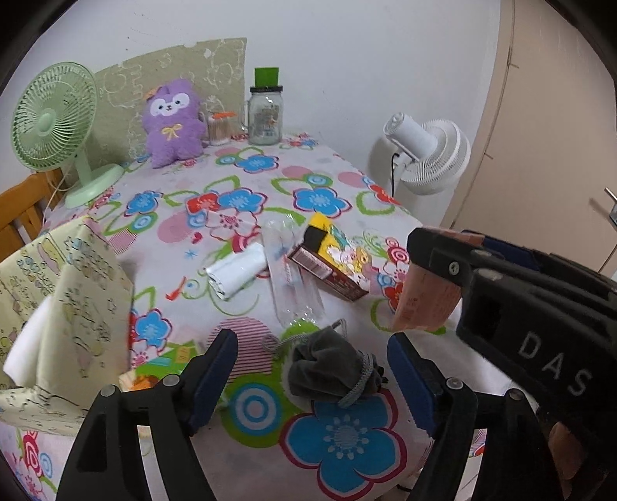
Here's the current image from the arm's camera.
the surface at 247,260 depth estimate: 21.6cm.
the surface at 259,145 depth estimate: 49.7cm.
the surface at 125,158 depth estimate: 46.6cm.
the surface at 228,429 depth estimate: 12.3cm.
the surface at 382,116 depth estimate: 70.3cm.
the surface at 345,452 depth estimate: 11.6cm.
